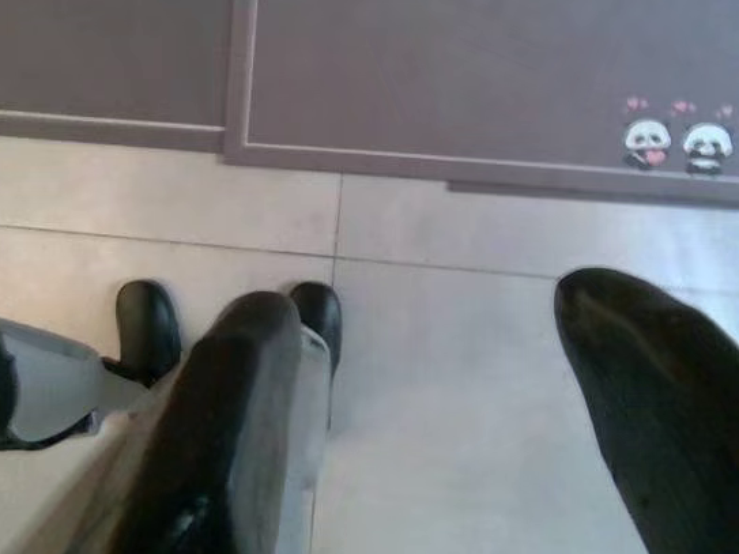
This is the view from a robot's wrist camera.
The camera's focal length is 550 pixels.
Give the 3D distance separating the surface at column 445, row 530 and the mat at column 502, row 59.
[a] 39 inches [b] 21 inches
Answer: [b] 21 inches
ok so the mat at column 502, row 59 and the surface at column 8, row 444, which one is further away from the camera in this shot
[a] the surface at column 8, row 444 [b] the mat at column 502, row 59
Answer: [b] the mat at column 502, row 59
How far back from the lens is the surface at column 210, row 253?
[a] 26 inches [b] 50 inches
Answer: [a] 26 inches
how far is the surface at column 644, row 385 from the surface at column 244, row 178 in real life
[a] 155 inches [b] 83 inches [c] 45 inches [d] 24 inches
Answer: [d] 24 inches
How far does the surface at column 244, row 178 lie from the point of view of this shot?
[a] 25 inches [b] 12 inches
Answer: [a] 25 inches
